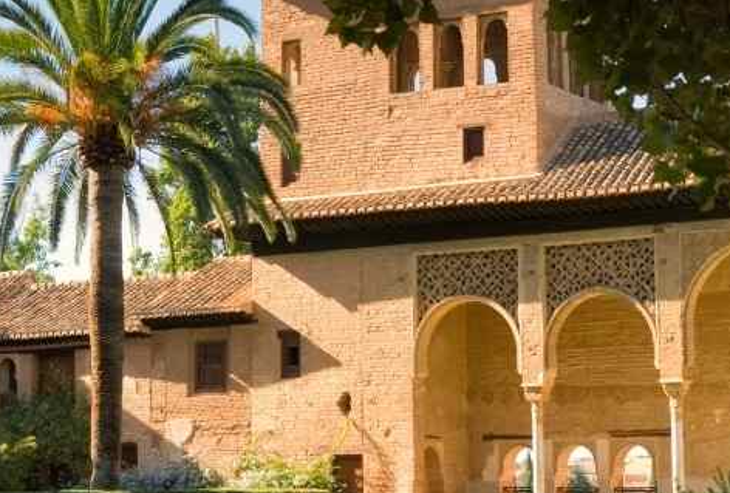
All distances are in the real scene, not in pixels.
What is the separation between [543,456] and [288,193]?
21.3 feet

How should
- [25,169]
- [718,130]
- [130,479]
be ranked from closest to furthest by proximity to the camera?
1. [718,130]
2. [25,169]
3. [130,479]

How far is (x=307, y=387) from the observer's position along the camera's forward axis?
27.0 m

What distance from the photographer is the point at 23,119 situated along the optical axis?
21.2 metres

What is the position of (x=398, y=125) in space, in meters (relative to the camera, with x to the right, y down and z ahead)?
(0.56, -2.05, 27.13)

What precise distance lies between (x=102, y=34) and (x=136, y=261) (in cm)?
2847

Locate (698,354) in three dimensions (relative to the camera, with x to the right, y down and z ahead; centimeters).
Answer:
(554, 180, 2659)

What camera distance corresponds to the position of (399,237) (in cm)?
2643

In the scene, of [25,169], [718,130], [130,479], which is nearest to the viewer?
[718,130]

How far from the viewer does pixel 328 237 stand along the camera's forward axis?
88.8 feet

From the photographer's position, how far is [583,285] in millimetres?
24818

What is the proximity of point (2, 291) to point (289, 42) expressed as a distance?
30.9 ft

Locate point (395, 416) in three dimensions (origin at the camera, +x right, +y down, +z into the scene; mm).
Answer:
(493, 2782, 26118)

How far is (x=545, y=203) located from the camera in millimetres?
24625

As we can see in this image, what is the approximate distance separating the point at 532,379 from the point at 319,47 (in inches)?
280

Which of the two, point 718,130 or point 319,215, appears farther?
point 319,215

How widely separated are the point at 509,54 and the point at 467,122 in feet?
4.31

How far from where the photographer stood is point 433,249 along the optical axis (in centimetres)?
2618

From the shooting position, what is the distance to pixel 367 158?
2727 cm

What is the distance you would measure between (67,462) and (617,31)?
24.3 m

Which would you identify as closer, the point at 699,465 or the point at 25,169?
the point at 25,169

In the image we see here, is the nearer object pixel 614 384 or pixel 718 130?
pixel 718 130

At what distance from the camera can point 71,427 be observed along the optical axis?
29299 mm
